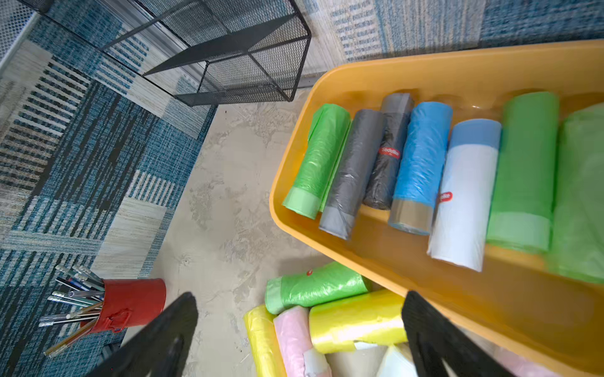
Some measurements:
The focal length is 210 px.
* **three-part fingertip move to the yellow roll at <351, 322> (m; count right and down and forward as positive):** (0.058, 0.145, 0.087)
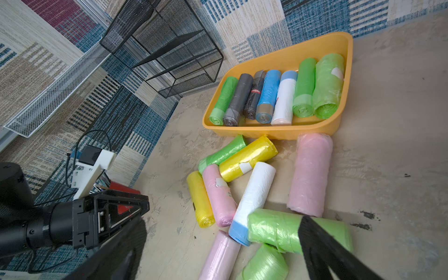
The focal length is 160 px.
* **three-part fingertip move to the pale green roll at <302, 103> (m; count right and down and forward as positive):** (0.171, -0.001, 0.271)
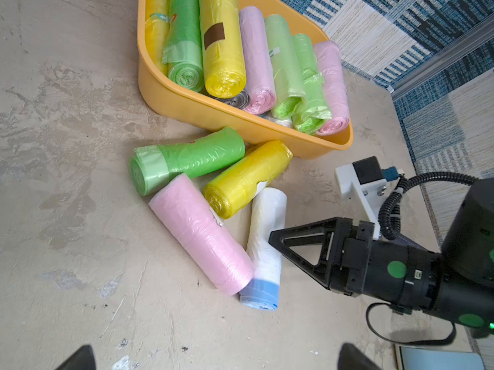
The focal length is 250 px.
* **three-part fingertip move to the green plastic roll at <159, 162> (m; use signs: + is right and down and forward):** (-0.062, -0.015, 0.196)
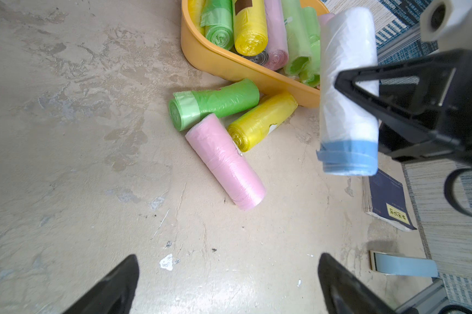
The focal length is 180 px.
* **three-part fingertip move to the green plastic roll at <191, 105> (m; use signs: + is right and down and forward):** (-0.050, -0.035, 0.186)
